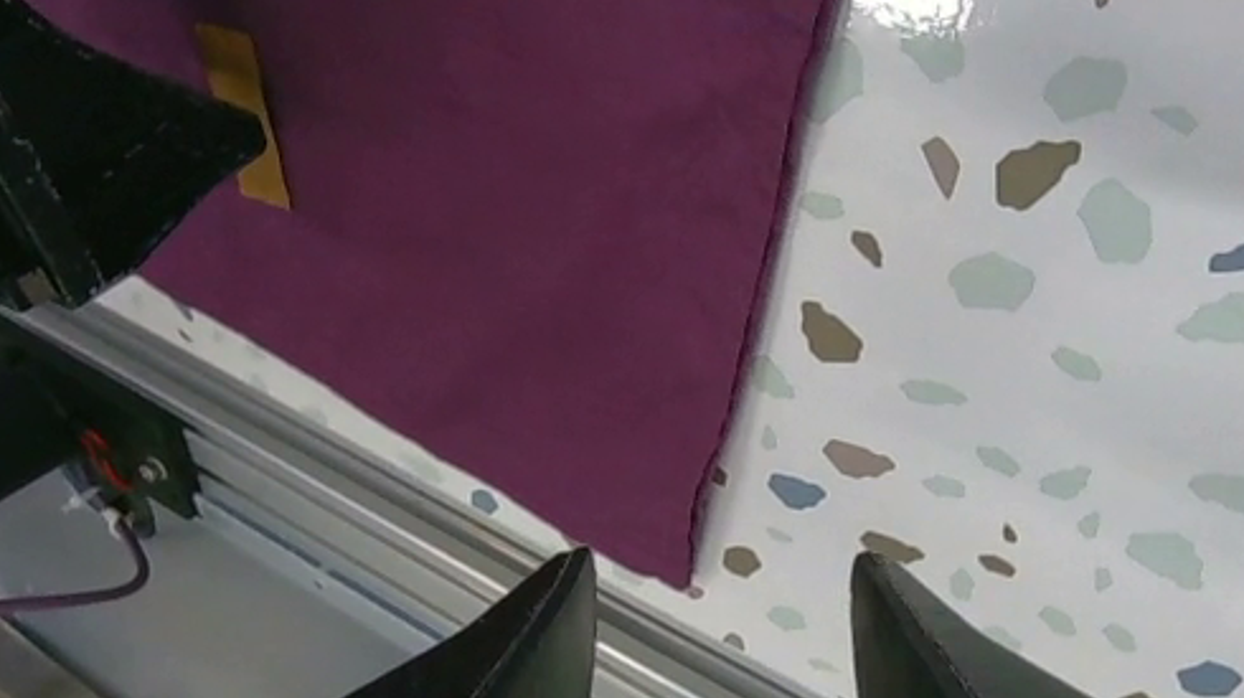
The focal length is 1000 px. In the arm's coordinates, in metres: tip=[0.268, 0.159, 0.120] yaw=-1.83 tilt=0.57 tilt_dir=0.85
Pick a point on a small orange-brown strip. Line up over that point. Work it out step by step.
Small orange-brown strip: at (229, 52)
Spot straight below the gripper: (971, 279)
Error right in the picture ≈ -0.241 m
Error up in the picture ≈ 0.022 m
Picture right, in the arm's axes = (cos(yaw), sin(yaw)) = (cos(-1.83), sin(-1.83)) = (-0.256, -0.967)
Picture up, in the arm's axes = (-sin(yaw), cos(yaw)) = (0.967, -0.256)
Move = error right × picture right + error up × picture up = -0.241 × (-0.256, -0.967) + 0.022 × (0.967, -0.256) = (0.083, 0.227) m
New position = tip + move = (0.268, 0.159) + (0.083, 0.227) = (0.351, 0.386) m
Distance to move = √(0.083² + 0.227²) = 0.242 m
Already lined up (within 0.02 m)? 0.242 ≥ 0.02, so no
